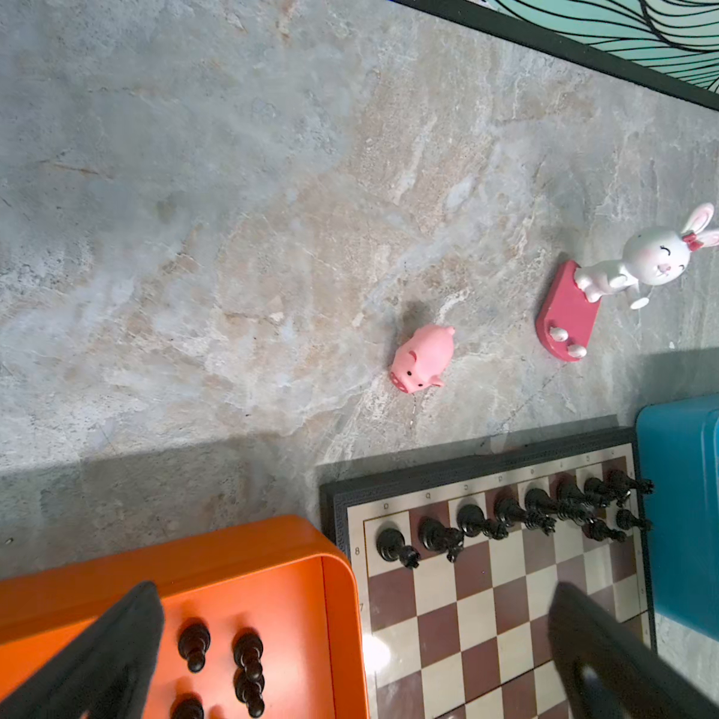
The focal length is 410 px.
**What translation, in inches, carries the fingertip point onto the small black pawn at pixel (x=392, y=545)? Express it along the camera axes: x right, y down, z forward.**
(0.9, 1.7, 5.6)

